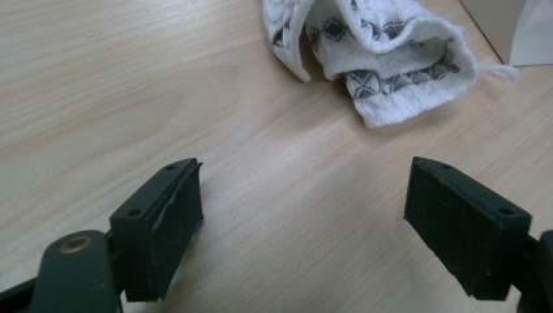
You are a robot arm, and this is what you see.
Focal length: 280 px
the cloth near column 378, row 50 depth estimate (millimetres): 113
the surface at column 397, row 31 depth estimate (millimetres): 122
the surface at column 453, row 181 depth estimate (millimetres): 75
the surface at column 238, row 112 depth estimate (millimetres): 127
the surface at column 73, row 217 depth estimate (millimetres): 100
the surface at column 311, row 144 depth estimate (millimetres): 126
